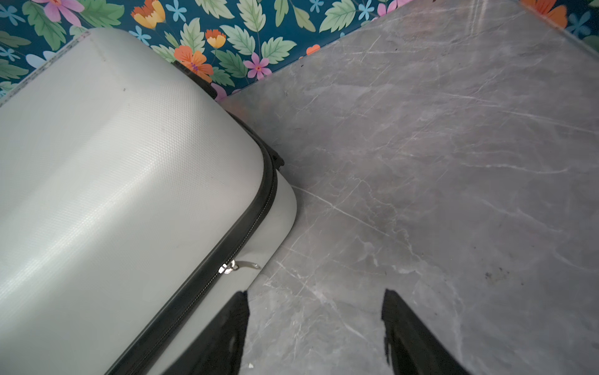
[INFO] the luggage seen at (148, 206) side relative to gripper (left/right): left
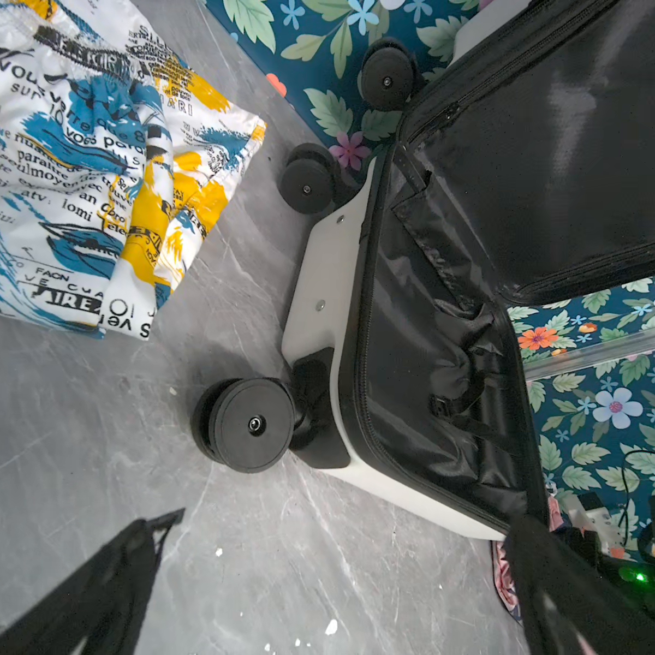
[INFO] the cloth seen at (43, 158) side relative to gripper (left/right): left
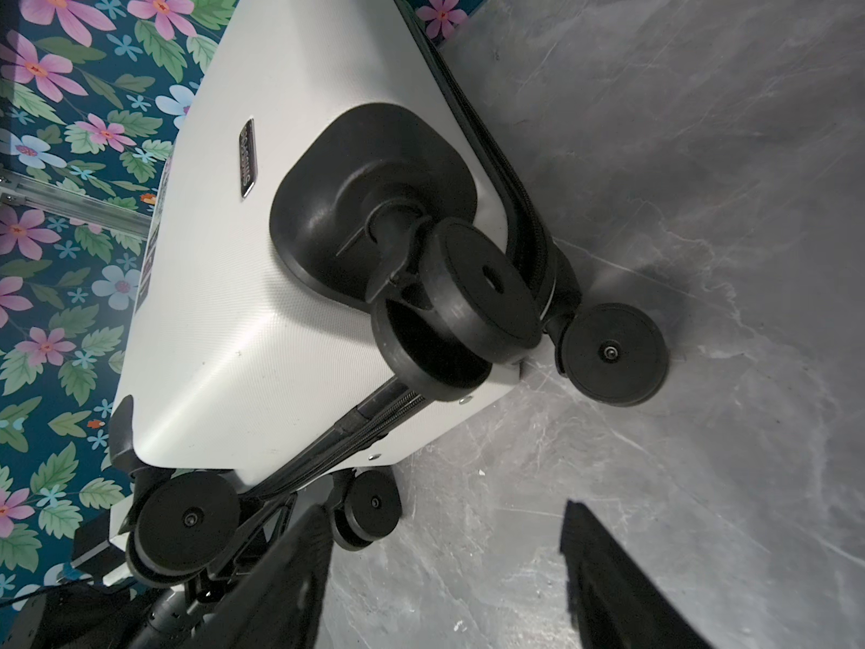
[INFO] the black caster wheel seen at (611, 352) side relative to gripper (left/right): right
